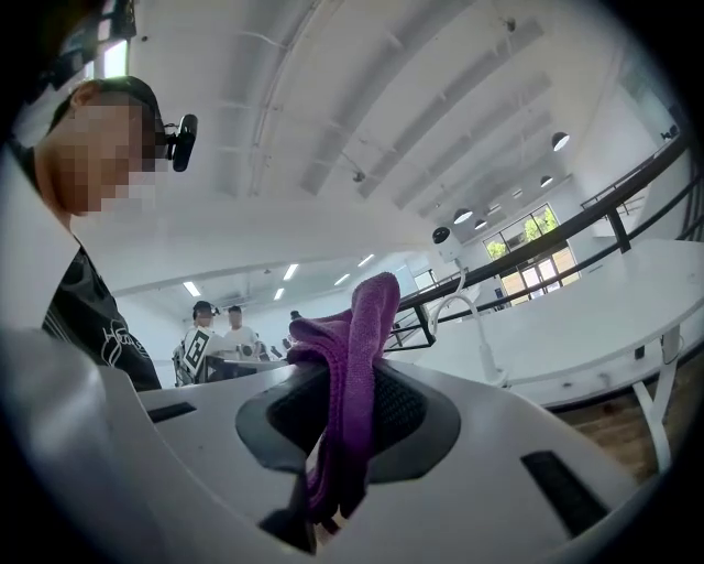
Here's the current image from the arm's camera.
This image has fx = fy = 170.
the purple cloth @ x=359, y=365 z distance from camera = 9.5 centimeters
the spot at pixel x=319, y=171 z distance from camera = 285.4 centimeters
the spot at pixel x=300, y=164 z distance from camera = 254.9 centimeters
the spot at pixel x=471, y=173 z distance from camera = 416.6 centimeters
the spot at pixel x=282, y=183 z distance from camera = 268.8 centimeters
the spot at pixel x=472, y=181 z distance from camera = 445.1 centimeters
